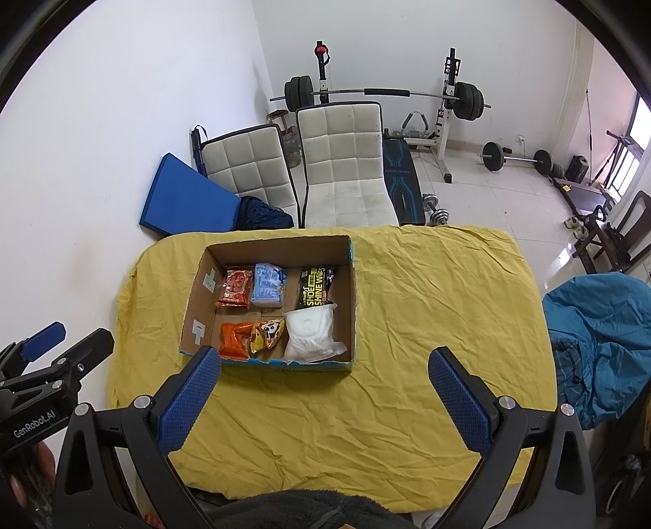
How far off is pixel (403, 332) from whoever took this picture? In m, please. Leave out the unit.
0.491
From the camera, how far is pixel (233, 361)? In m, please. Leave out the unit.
0.398
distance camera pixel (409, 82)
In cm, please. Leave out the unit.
150.8
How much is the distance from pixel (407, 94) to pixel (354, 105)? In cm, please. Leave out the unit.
86.3
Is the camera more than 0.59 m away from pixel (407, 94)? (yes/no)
yes
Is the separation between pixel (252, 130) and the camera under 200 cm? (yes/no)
yes
